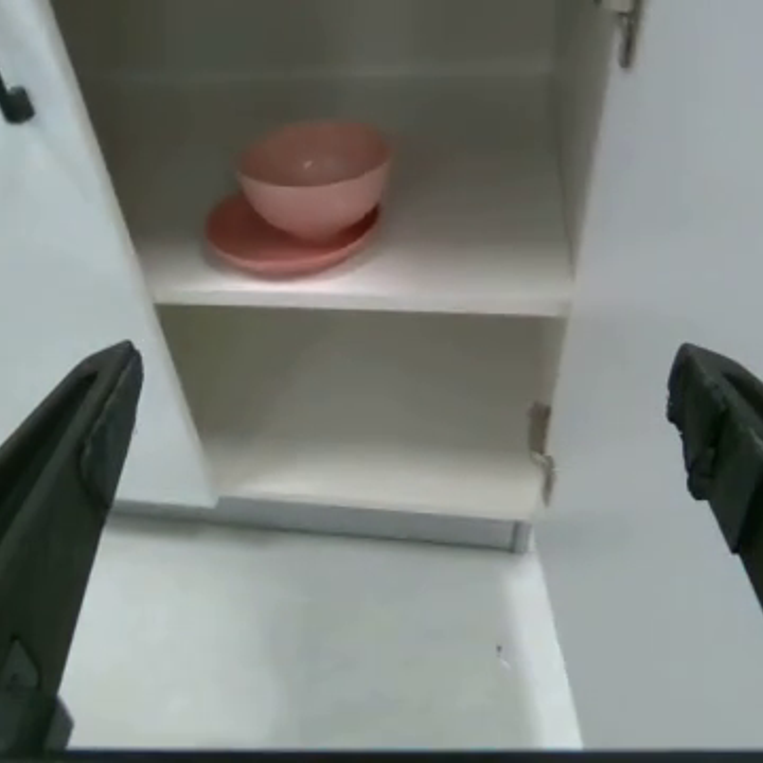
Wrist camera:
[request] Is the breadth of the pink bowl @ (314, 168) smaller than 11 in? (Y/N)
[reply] Y
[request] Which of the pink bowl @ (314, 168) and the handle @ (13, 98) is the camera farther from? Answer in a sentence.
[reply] In this photo, of the pink bowl @ (314, 168) and the handle @ (13, 98), the more distant one is the pink bowl.
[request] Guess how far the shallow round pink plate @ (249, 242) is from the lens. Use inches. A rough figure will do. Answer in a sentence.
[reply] From the viewpoint of this photo, the shallow round pink plate @ (249, 242) is 25 in away.
